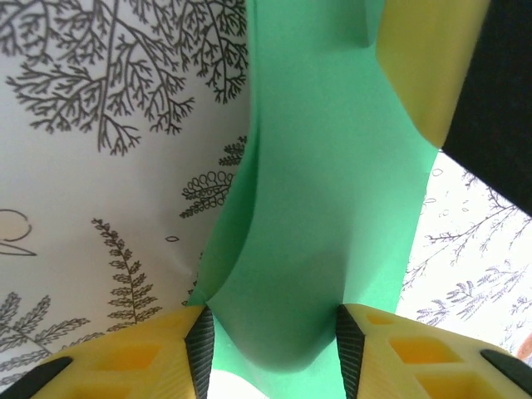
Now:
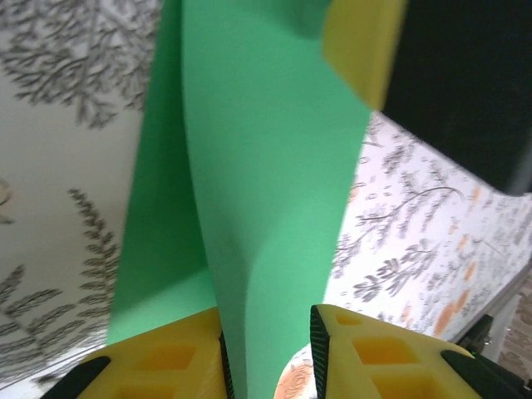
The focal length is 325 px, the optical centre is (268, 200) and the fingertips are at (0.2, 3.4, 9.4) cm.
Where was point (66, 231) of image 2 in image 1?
[92, 261]
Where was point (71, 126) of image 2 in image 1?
[93, 153]
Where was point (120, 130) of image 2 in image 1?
[145, 153]
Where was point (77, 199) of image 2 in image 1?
[102, 228]
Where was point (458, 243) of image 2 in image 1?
out of view
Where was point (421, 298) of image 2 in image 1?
[500, 322]
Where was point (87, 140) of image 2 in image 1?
[111, 167]
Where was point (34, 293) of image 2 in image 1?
[60, 322]
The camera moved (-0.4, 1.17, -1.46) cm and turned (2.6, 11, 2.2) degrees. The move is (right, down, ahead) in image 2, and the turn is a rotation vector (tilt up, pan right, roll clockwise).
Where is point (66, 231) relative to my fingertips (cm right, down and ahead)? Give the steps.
Match in image 1: (92, 261)
Lens distortion: small
Without the rotation = (92, 261) rotated by (-2.6, -11, -2.2) degrees = (1, 295)
Disparity in x = 1 - 66 = -65 px
Pixels from centre = 1 - 268 = -267 px
Depth = (focal length * move right - pixels from centre * move ahead) / disparity = (325 * (-0.4) - (-267) * (-1.46)) / (-65) = (-130 - 389.82) / (-65) = -519.82 / (-65) = 8.0 cm
Right of the camera = (x - centre x) * depth / focal length = (66 - 268) * 8.0 / 325 = -5.0 cm
Down from the camera = (y - centre y) * depth / focal length = (231 - 200) * 8.0 / 325 = 0.8 cm
Offset = (right, down, depth) - fingertips = (-5.0, 0.8, 8.0) - (0.2, 3.4, 9.4) = (-5.2, -2.6, -1.4) cm
Between the fingers? no
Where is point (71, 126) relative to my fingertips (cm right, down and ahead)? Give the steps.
Match in image 1: (93, 153)
Lens distortion: small
Without the rotation = (93, 153) rotated by (-2.6, -11, -2.2) degrees = (2, 172)
Disparity in x = 2 - 71 = -69 px
Pixels from centre = 2 - 268 = -266 px
Depth = (focal length * move right - pixels from centre * move ahead) / disparity = (325 * (-0.4) - (-266) * (-1.46)) / (-69) = (-130 - 388.36) / (-69) = -518.36 / (-69) = 7.5 cm
Right of the camera = (x - centre x) * depth / focal length = (71 - 268) * 7.5 / 325 = -4.5 cm
Down from the camera = (y - centre y) * depth / focal length = (126 - 200) * 7.5 / 325 = -1.7 cm
Offset = (right, down, depth) - fingertips = (-4.5, -1.7, 7.5) - (0.2, 3.4, 9.4) = (-4.7, -5.1, -1.9) cm
Between the fingers? no
